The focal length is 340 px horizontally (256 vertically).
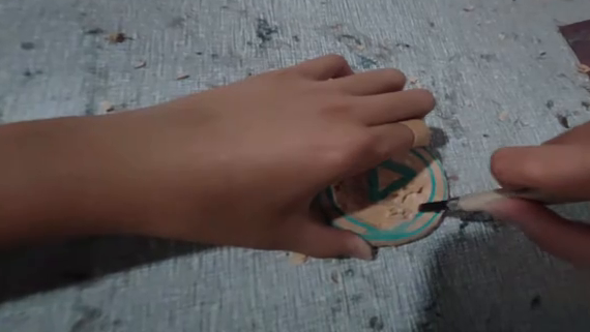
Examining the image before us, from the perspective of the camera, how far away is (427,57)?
0.748ft

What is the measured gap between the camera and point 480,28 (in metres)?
0.24

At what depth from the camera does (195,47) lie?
225mm

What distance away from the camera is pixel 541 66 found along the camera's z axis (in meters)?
0.23

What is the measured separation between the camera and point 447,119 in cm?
21.7

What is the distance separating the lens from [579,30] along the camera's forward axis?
0.775ft

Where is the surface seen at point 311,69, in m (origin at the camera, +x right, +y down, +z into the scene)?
(0.007, -0.063, 0.162)

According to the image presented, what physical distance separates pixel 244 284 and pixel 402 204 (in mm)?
91

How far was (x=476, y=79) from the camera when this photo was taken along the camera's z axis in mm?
225

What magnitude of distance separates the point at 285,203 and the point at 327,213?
5.4 cm

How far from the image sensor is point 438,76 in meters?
0.22

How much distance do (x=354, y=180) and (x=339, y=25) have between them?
0.509 ft

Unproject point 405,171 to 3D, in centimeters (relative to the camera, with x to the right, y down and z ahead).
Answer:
(6.3, 0.6, 19.2)

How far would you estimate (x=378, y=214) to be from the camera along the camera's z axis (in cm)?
18.9

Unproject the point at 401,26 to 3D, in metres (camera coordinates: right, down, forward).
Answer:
(0.080, -0.146, 0.234)

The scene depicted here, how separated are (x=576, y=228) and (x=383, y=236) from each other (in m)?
0.10
